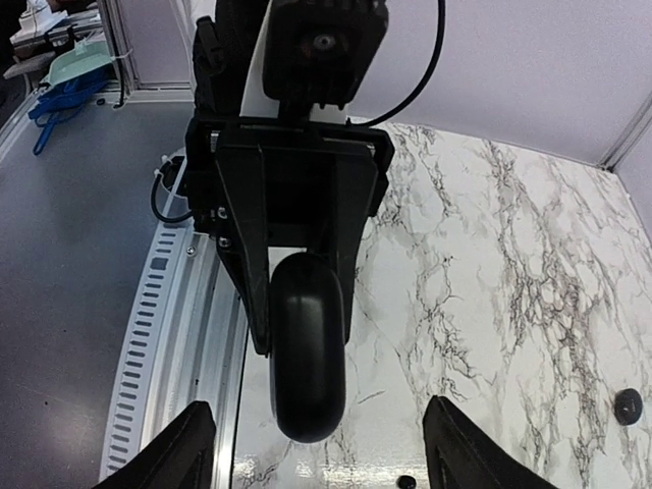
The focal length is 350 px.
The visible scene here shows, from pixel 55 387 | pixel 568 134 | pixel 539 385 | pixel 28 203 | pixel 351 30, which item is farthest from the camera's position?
pixel 568 134

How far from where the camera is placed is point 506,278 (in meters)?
0.393

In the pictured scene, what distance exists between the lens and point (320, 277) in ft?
0.383

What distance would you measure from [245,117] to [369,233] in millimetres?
276

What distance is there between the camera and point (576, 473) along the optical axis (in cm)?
26.1

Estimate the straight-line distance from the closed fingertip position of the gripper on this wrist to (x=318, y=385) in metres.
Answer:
0.012

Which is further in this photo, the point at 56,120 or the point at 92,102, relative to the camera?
the point at 92,102

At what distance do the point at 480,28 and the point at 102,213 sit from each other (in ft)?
2.017

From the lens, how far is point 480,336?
34.9 cm

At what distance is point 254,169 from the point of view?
13.6 cm

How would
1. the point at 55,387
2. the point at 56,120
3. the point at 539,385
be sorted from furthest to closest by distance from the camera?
the point at 56,120 > the point at 539,385 > the point at 55,387

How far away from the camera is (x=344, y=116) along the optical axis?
16.7 cm

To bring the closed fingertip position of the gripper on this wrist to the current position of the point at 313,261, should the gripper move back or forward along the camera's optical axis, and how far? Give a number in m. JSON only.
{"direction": "forward", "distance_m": 0.027}

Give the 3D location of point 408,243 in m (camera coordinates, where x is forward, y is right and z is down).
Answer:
(0.408, 0.107, 0.003)

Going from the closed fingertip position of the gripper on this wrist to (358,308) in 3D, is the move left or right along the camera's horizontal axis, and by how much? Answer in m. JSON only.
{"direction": "right", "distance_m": 0.041}

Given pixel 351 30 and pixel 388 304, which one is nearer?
pixel 351 30

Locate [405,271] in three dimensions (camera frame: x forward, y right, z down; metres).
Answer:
(0.387, 0.100, 0.033)

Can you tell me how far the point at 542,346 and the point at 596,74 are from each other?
52.0 cm

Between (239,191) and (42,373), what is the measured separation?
0.342 m

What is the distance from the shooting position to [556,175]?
520 millimetres

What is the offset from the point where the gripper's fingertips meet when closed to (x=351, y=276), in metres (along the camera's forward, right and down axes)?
(0.037, 0.012, -0.039)

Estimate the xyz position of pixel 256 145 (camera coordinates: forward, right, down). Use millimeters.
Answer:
(142, -26, -40)

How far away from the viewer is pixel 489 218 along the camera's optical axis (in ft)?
1.455

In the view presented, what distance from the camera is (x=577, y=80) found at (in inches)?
19.03

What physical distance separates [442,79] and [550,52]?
21.0 cm

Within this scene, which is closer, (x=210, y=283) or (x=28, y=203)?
(x=210, y=283)

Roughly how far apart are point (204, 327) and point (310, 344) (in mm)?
257
